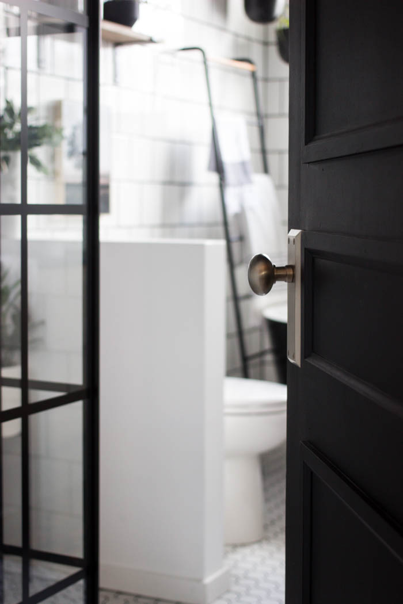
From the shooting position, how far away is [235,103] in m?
3.24

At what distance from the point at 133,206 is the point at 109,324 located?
664mm

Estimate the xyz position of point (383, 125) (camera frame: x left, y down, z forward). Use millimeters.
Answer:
(-158, -154, 650)

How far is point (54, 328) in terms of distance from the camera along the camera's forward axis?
1.50m

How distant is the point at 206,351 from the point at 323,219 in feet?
3.79

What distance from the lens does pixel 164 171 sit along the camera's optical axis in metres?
2.78

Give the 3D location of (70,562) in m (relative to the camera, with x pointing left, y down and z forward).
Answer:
(0.27, 0.53, 1.52)

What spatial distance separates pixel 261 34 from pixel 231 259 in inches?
44.4

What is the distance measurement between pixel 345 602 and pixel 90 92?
1.05 meters

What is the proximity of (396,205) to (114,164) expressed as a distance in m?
1.94

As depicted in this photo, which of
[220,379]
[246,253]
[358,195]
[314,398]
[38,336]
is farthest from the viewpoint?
[246,253]

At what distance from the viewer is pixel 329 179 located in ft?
2.62

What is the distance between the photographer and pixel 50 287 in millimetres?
1482

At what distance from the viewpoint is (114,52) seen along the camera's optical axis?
2453 mm

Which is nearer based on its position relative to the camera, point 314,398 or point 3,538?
point 314,398

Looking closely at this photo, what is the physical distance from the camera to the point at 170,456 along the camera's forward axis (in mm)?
1991

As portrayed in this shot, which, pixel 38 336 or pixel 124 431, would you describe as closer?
pixel 38 336

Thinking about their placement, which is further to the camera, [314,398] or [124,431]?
[124,431]

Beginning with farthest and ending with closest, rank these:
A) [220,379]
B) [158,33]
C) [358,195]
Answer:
[158,33], [220,379], [358,195]

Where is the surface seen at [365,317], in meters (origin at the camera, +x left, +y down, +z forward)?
(-0.16, 0.01, 0.71)

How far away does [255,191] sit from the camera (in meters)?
3.01

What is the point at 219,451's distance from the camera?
202 centimetres

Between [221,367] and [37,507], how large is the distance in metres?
0.68
